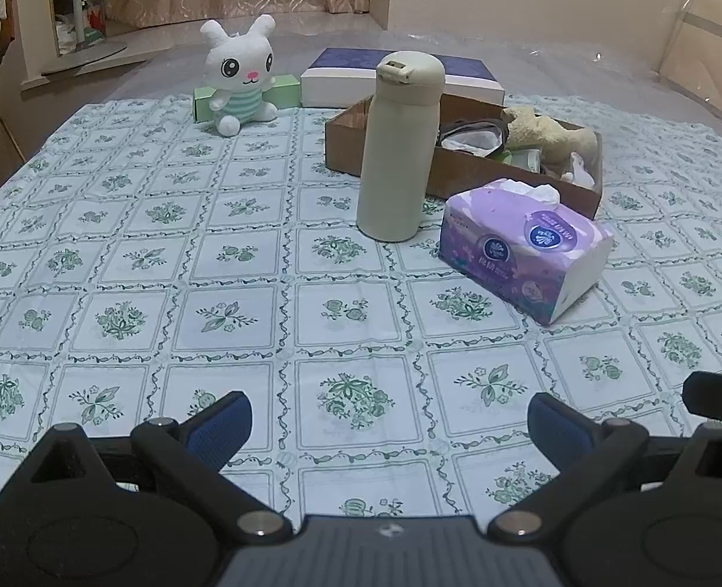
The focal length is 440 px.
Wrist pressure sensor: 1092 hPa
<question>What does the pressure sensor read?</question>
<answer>The wrist pressure sensor reads 1092 hPa.</answer>
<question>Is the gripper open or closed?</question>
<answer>The gripper is open.</answer>
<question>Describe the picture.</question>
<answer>A gripper faces a table with a patterned cloth, holding a pale bottle, a pack of tissues, a white plush toy and some boxes.</answer>
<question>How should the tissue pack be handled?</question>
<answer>Grip gently; avoid crushing it.</answer>
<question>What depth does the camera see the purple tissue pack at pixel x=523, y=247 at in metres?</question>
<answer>0.337 m</answer>
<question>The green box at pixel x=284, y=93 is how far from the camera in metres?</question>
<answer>0.710 m</answer>
